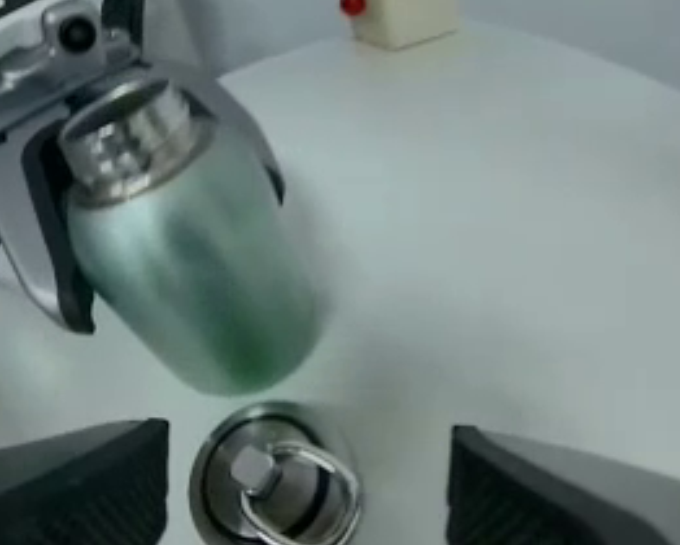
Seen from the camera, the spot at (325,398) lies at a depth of 16.8 cm.
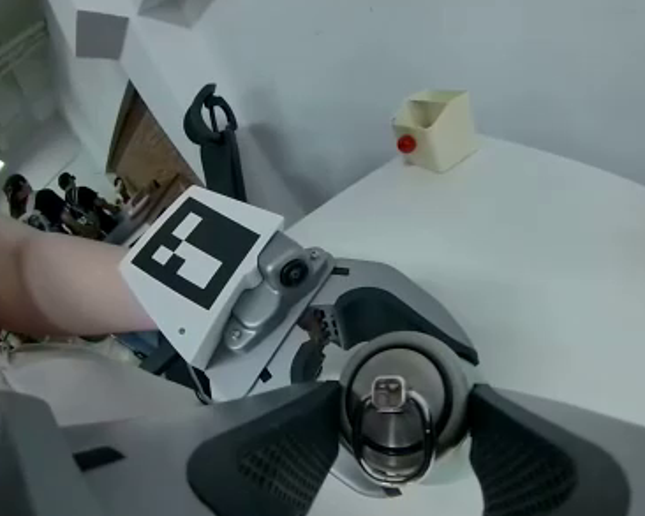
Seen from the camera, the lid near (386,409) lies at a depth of 8.1 cm.
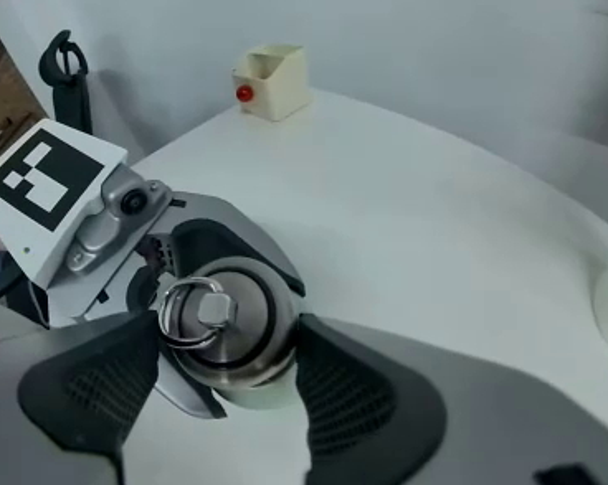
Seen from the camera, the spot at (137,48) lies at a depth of 60.2 cm.
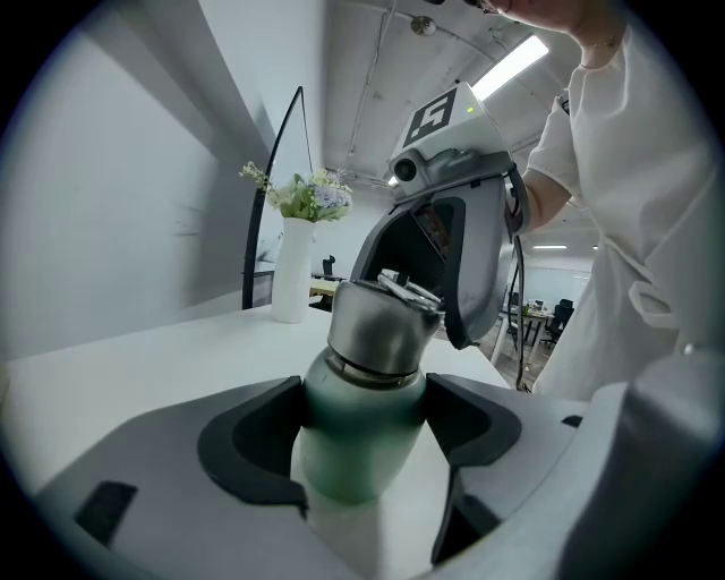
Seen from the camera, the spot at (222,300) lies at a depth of 83.2 cm.
